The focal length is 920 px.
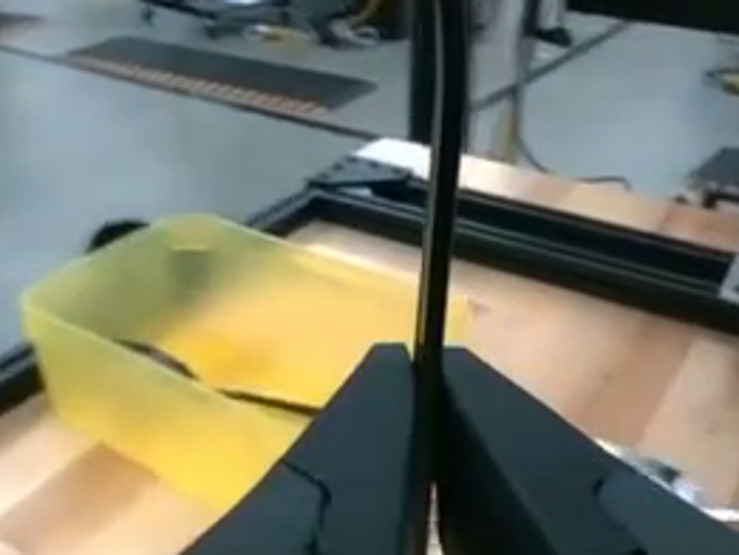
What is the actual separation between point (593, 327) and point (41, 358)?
0.308 meters

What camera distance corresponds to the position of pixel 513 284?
586 millimetres

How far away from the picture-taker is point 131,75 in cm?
385.0

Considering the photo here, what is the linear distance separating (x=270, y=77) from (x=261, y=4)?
873 millimetres

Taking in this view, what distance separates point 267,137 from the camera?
10.675ft

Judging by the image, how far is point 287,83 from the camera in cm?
376.8

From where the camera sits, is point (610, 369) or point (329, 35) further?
point (329, 35)

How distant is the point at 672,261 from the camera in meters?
0.592

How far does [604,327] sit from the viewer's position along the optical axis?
21.45 inches

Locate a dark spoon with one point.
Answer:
(185,369)

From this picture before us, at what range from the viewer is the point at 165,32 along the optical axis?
4.376 meters

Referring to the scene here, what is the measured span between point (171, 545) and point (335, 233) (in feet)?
0.972

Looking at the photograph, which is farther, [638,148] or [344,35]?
[344,35]

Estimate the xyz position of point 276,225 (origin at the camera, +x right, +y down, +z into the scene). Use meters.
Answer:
(-0.064, -0.036, 0.622)

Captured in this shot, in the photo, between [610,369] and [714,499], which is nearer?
[714,499]

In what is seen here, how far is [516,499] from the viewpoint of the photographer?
0.071 m

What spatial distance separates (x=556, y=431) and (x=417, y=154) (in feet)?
2.262

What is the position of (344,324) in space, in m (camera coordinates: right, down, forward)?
(-0.014, 0.023, 0.474)
